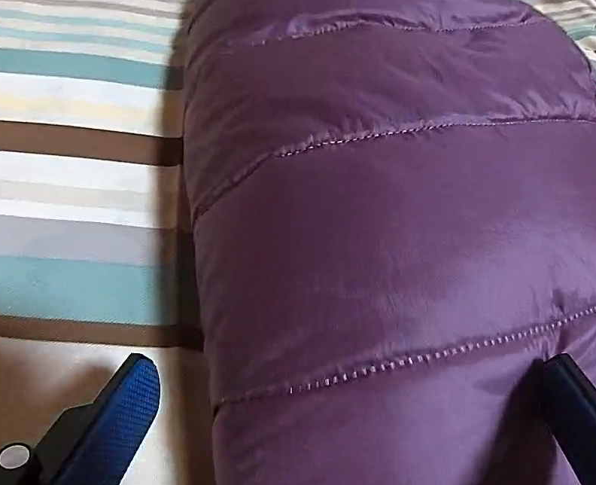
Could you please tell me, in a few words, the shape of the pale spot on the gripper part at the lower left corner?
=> Round, like a small disc
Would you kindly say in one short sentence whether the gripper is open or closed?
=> The gripper is open.
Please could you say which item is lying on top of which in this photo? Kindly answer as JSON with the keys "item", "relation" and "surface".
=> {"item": "quilted purple item", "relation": "on", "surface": "striped fabric"}
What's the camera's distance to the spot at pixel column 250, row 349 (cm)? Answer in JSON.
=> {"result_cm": 11.4}
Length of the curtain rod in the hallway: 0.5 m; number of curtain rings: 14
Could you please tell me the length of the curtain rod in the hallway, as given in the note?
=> 0.5 m
